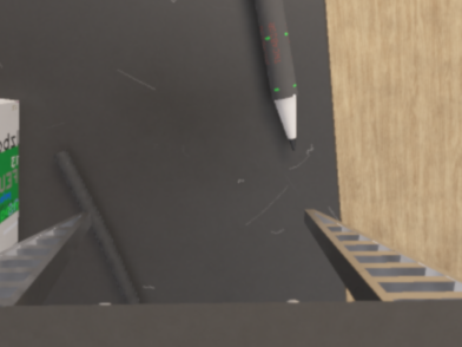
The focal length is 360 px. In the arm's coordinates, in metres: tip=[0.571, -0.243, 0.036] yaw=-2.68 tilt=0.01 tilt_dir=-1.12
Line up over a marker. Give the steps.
Marker: at (272, 26)
Spot straight below the gripper: (197, 179)
Offset right in the picture: about 0.033 m
Offset up in the picture: about 0.072 m
Picture right, in the arm's axes = (cos(yaw), sin(yaw)) = (cos(-2.68), sin(-2.68)) = (-0.895, -0.445)
Picture up, in the arm's axes = (-sin(yaw), cos(yaw)) = (0.445, -0.895)
Move = offset right * picture right + offset up * picture up = 0.033 * (-0.895, -0.445) + 0.072 * (0.445, -0.895) = (0.003, -0.079) m
Target = tip + move = (0.571, -0.243) + (0.003, -0.079) = (0.574, -0.322) m
Distance to move = sqrt(0.003^2 + (-0.079)^2) = 0.079 m
Lined up before the move (within 0.02 m)? 0.079 >= 0.02, so no
